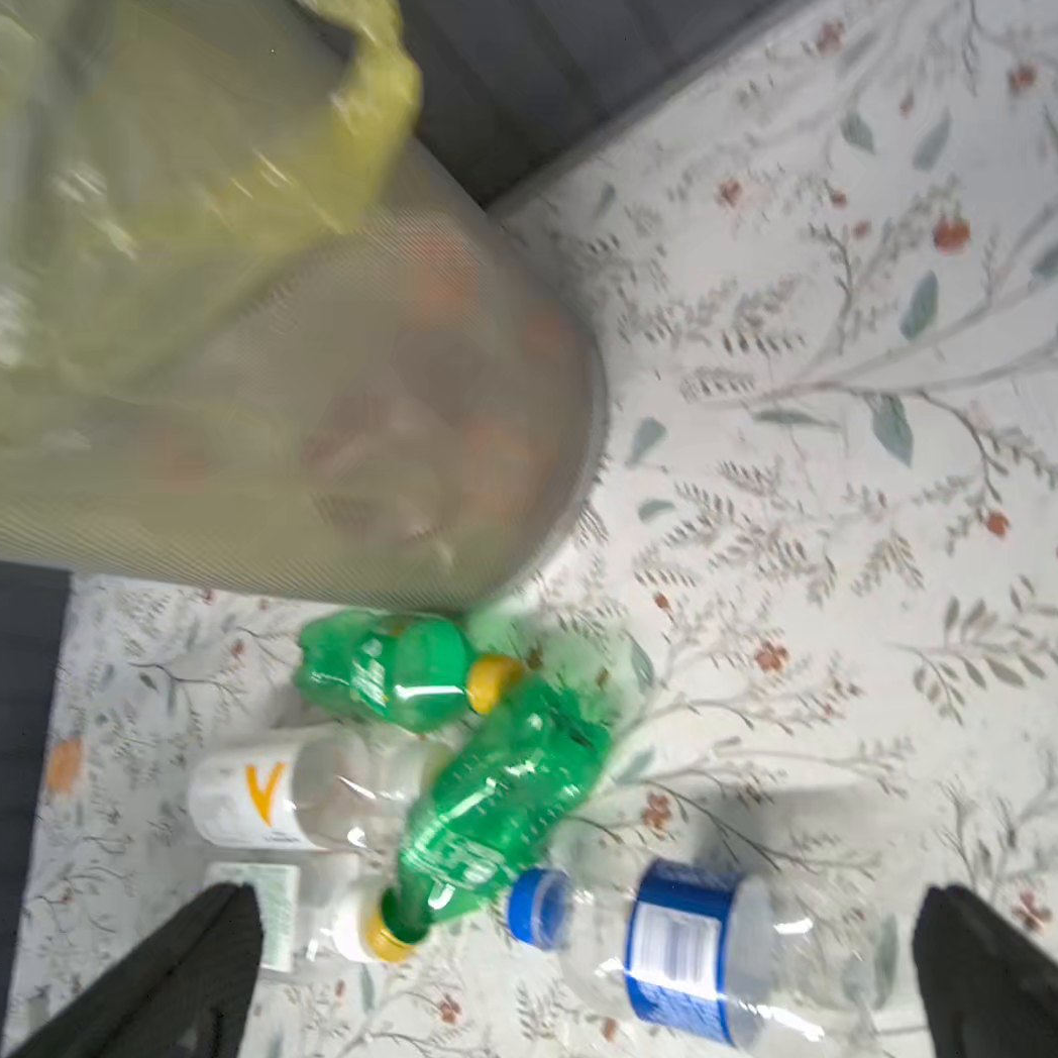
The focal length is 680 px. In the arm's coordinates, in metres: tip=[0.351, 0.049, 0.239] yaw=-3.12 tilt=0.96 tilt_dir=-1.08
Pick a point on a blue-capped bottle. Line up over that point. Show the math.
Blue-capped bottle: at (741, 959)
Going straight down, the gripper lands at: (885, 839)
Gap right in the picture ≈ -0.045 m
Gap up in the picture ≈ -0.036 m
Picture right, in the arm's axes = (cos(yaw), sin(yaw)) = (cos(-3.12), sin(-3.12)) = (-1.000, -0.022)
Picture up, in the arm's axes = (-sin(yaw), cos(yaw)) = (0.022, -1.000)
Move = gap right * picture right + gap up * picture up = -0.045 * (-1.000, -0.022) + (-0.036) * (0.022, -1.000) = (0.044, 0.037) m
Goal = tip + move = (0.351, 0.049) + (0.044, 0.037) = (0.395, 0.086) m
Distance to move = sqrt(0.044^2 + 0.037^2) = 0.057 m
Lined up already (within 0.02 m)? 0.057 >= 0.02, so no
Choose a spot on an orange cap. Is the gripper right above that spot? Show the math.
Orange cap: at (493, 672)
Going straight down, the gripper lands at: (885, 839)
Gap right in the picture ≈ -0.172 m
Gap up in the picture ≈ 0.074 m
Picture right, in the arm's axes = (cos(yaw), sin(yaw)) = (cos(-3.12), sin(-3.12)) = (-1.000, -0.022)
Picture up, in the arm's axes = (-sin(yaw), cos(yaw)) = (0.022, -1.000)
Move = gap right * picture right + gap up * picture up = -0.172 * (-1.000, -0.022) + 0.074 * (0.022, -1.000) = (0.174, -0.070) m
Goal = tip + move = (0.351, 0.049) + (0.174, -0.070) = (0.525, -0.021) m
Distance to move = sqrt(0.174^2 + (-0.070)^2) = 0.188 m
Lined up (within 0.02 m)? 0.188 >= 0.02, so no
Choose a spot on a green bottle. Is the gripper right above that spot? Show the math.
Green bottle: at (398, 668)
Going straight down, the gripper lands at: (885, 839)
Gap right in the picture ≈ -0.224 m
Gap up in the picture ≈ 0.078 m
Picture right, in the arm's axes = (cos(yaw), sin(yaw)) = (cos(-3.12), sin(-3.12)) = (-1.000, -0.022)
Picture up, in the arm's axes = (-sin(yaw), cos(yaw)) = (0.022, -1.000)
Move = gap right * picture right + gap up * picture up = -0.224 * (-1.000, -0.022) + 0.078 * (0.022, -1.000) = (0.226, -0.073) m
Goal = tip + move = (0.351, 0.049) + (0.226, -0.073) = (0.577, -0.024) m
Distance to move = sqrt(0.226^2 + (-0.073)^2) = 0.237 m
Lined up (within 0.02 m)? 0.237 >= 0.02, so no
